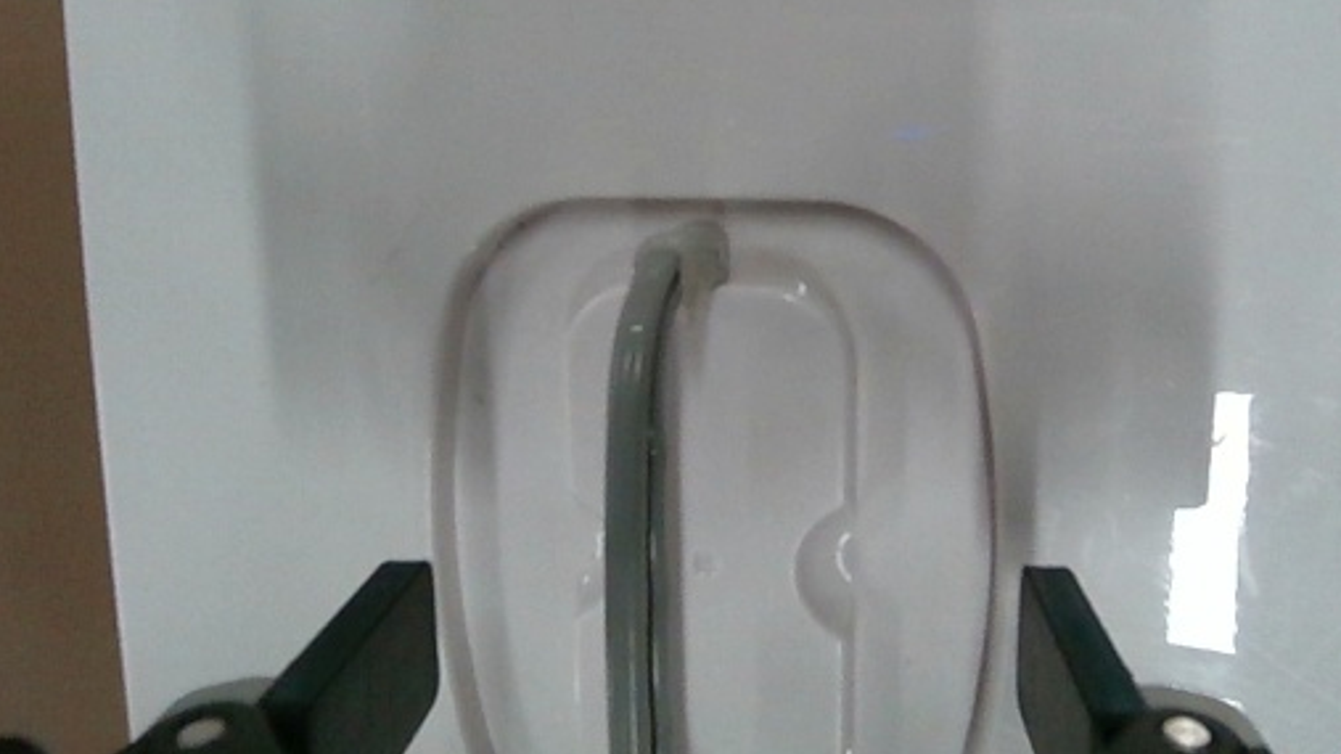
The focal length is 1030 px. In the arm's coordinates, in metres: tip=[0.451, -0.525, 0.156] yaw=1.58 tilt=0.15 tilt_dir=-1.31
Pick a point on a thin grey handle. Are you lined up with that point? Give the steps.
Thin grey handle: at (681, 263)
Spot straight below the gripper: (737, 599)
Error right in the image ≈ -0.006 m
Error up in the image ≈ 0.058 m
Image right, in the arm's axes = (cos(yaw), sin(yaw)) = (cos(1.58), sin(1.58)) = (-0.009, 1.000)
Image up, in the arm's axes = (-sin(yaw), cos(yaw)) = (-1.000, -0.009)
Move = error right × image right + error up × image up = -0.006 × (-0.009, 1.000) + 0.058 × (-1.000, -0.009) = (-0.058, -0.007) m
Target = tip + move = (0.451, -0.525) + (-0.058, -0.007) = (0.393, -0.532) m
Distance to move = √((-0.058)² + (-0.007)²) = 0.058 m
Lined up (within 0.02 m)? 0.058 ≥ 0.02, so no
